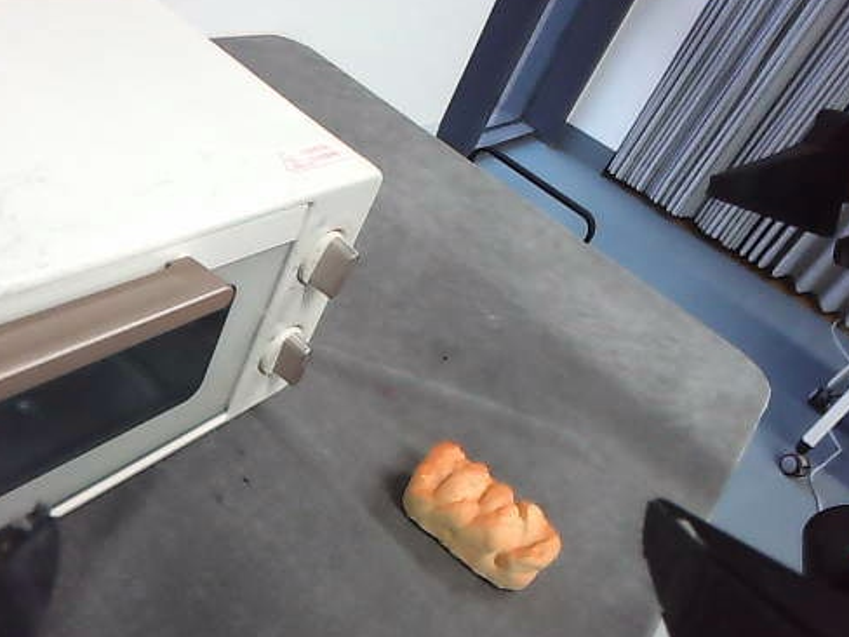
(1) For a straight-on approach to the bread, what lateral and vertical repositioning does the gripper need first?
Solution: Right by 90mm, down by 220mm.
